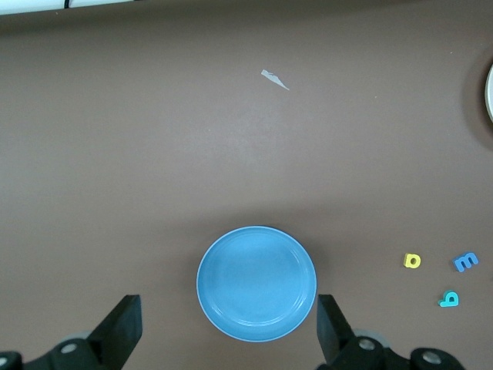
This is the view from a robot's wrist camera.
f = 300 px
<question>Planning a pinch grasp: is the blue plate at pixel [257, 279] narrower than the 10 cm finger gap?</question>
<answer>no</answer>
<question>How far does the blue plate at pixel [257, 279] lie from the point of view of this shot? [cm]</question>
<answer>That's 50.8 cm.</answer>
